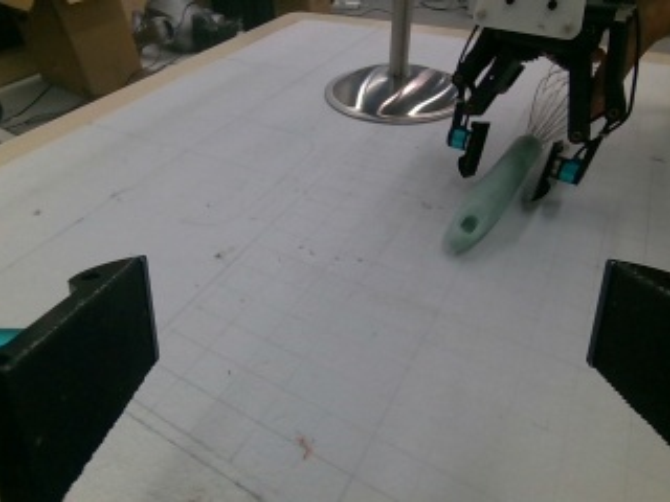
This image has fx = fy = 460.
shallower of the spot at [187, 49] and the spot at [80, 74]: the spot at [80, 74]
larger camera distance the spot at [574, 314] or the spot at [354, 126]: the spot at [354, 126]
camera-to-spot at [549, 427] distance: 20 cm
proximity winner the spot at [336, 44] vs the spot at [116, 400]: the spot at [116, 400]
line length the spot at [549, 427] to the spot at [574, 314]: 7 cm
line length the spot at [187, 49] to the spot at [336, 44]: 205 cm
